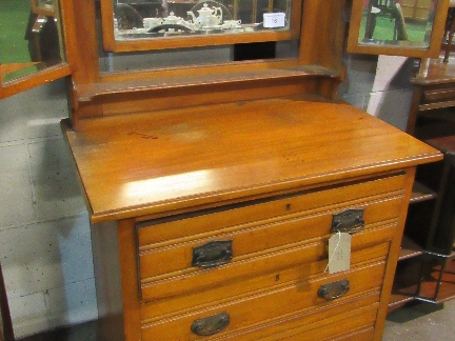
Input: I need the length of the top drawer at pixel (261, 224). Answer in a sentence.
Output: It's about 0.74 m long.
